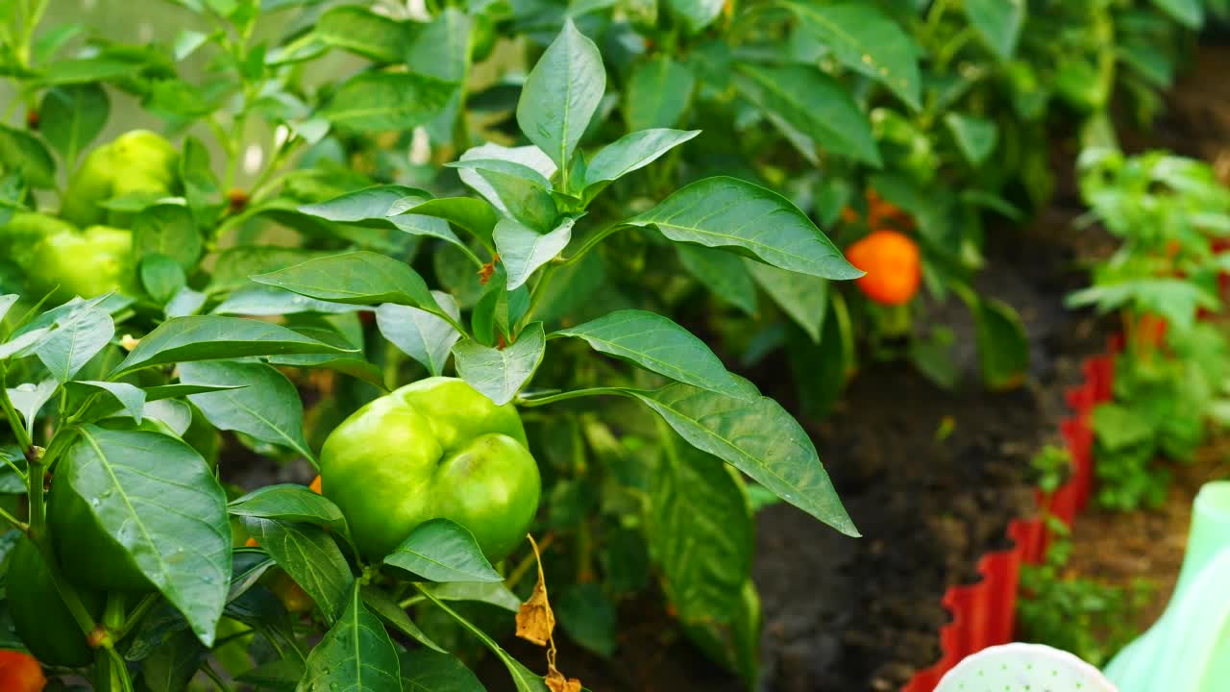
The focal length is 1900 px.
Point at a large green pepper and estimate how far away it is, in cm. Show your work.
Position in the image: (433, 468)
Edges: (320, 460), (536, 473)
Size in pixels = √((536 - 320)² + (473 - 460)²) = 216 px
Real size ≈ 8.3 cm
Distance from the camera = focal length · real size / size in pixels = 1900 · 8.3 / 216 = 73.0 cm
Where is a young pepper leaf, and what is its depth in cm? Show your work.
Position in the image: (747, 226)
Edges: (627, 220), (860, 272)
Size in pixels = √((860 - 627)² + (272 - 220)²) = 239 px
Real size ≈ 9.2 cm
Distance from the camera = focal length · real size / size in pixels = 1900 · 9.2 / 239 = 73.1 cm
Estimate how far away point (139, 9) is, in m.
1.459
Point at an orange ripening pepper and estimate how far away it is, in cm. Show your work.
Position in the image: (887, 266)
Edges: (868, 235), (909, 301)
Size in pixels = √((909 - 868)² + (301 - 235)²) = 78 px
Real size ≈ 6.4 cm
Distance from the camera = focal length · real size / size in pixels = 1900 · 6.4 / 78 = 155.9 cm
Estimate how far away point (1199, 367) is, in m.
1.863
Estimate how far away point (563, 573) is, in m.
1.252
